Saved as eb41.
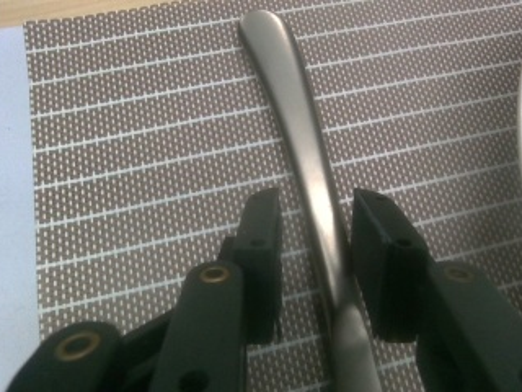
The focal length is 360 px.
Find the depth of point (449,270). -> approx. 6.7 cm
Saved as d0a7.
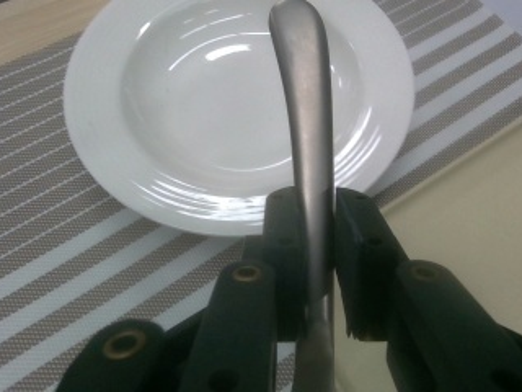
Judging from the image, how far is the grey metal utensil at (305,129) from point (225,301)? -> approx. 5.3 cm
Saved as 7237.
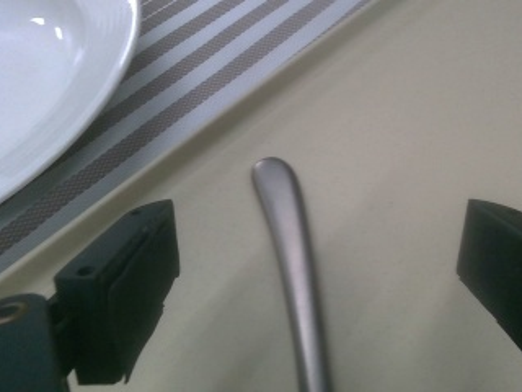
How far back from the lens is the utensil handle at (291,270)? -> approx. 13.7 cm
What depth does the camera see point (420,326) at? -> approx. 12.4 cm
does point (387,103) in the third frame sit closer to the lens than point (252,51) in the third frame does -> yes
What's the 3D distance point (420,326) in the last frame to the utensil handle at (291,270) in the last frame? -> approx. 5.1 cm
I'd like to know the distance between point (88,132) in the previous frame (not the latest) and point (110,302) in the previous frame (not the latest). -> approx. 9.6 cm
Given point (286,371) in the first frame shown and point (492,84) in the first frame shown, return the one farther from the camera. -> point (492,84) in the first frame shown
